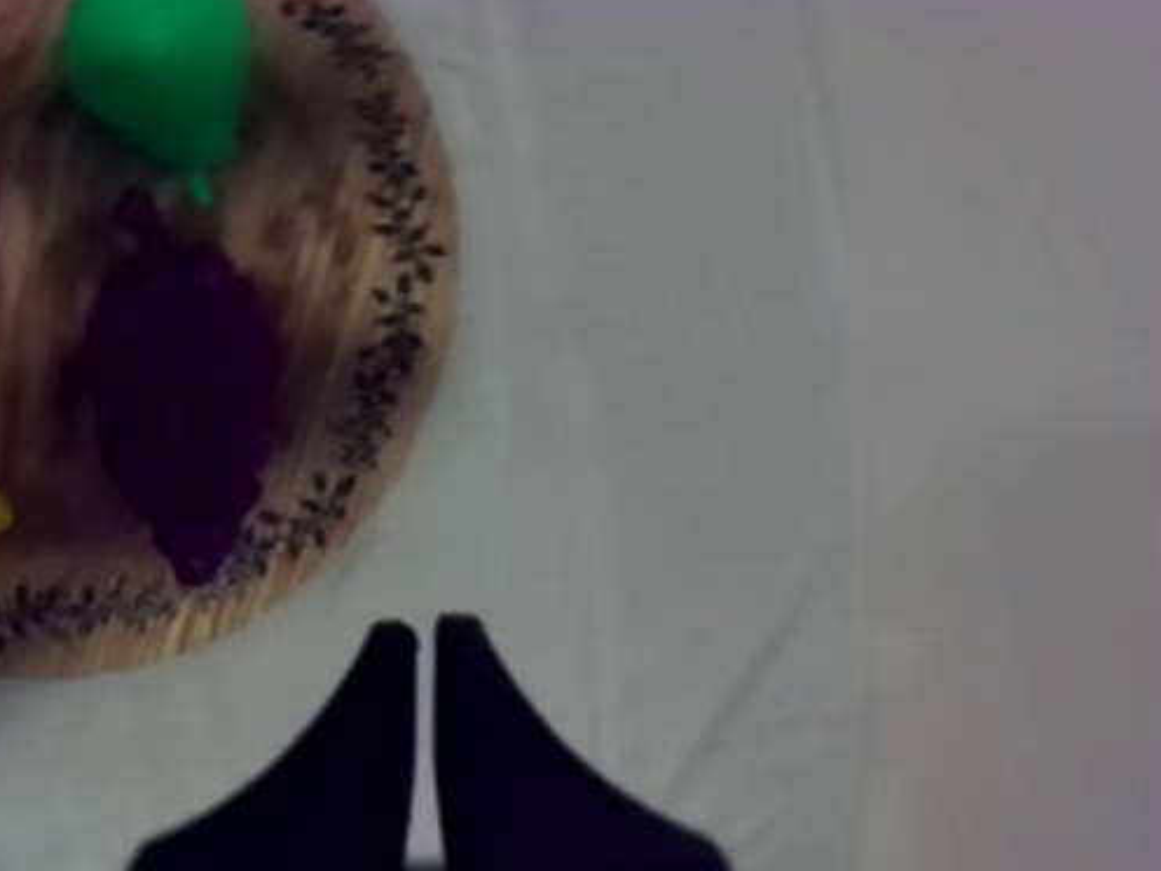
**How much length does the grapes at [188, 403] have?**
8.9 cm

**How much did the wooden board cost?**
The photo can't tell me what the board cost.

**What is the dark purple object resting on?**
A round wooden board

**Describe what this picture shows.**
A dark gripper points toward a pale cloth surface, with a round wooden board at the left holding a green object, a dark purple bumpy object and a bit of something yellow at the edge.

